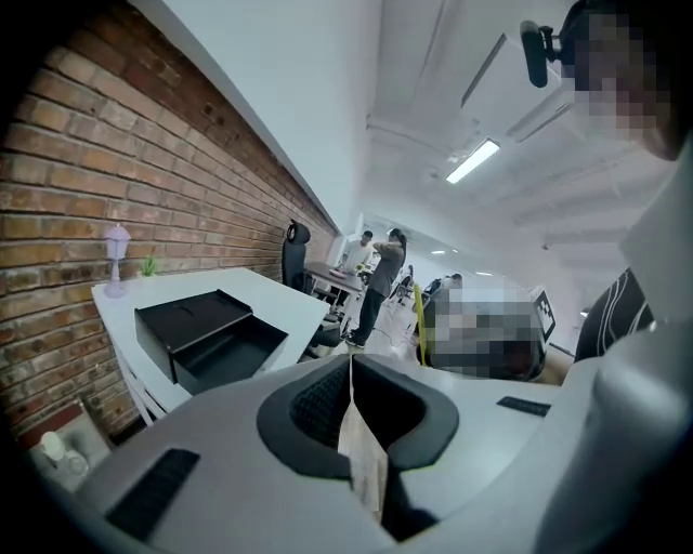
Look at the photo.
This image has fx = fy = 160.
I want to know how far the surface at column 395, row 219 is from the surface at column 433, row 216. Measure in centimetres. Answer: 82.1
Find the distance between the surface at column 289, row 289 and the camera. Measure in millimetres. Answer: 879
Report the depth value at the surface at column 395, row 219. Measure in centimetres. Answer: 326.2
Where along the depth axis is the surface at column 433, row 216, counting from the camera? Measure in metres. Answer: 3.111
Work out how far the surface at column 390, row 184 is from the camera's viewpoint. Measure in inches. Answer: 120.1
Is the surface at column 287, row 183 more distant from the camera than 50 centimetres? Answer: Yes.
